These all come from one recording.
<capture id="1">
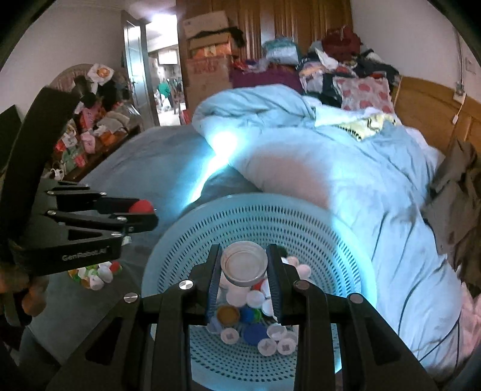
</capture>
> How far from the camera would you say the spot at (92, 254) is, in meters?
0.081 meters
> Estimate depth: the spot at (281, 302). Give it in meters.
0.071 meters
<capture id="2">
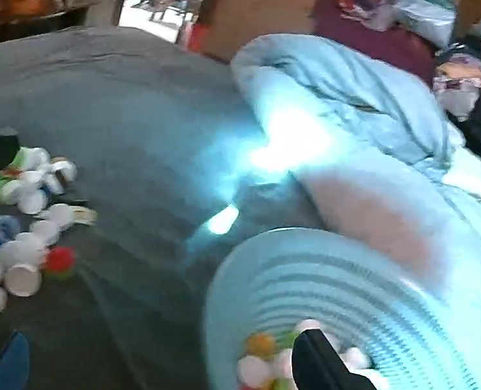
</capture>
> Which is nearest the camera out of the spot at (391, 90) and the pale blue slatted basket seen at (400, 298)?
the pale blue slatted basket seen at (400, 298)
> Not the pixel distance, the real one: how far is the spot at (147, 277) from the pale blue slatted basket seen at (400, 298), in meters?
0.308 meters
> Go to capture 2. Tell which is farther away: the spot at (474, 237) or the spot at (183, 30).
the spot at (183, 30)
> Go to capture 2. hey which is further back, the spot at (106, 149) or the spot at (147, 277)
the spot at (106, 149)
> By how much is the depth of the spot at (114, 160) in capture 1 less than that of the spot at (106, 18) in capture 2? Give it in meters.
1.732 meters
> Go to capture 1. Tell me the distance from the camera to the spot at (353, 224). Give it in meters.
0.330 meters
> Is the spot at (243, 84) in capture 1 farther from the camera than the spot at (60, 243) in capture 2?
yes
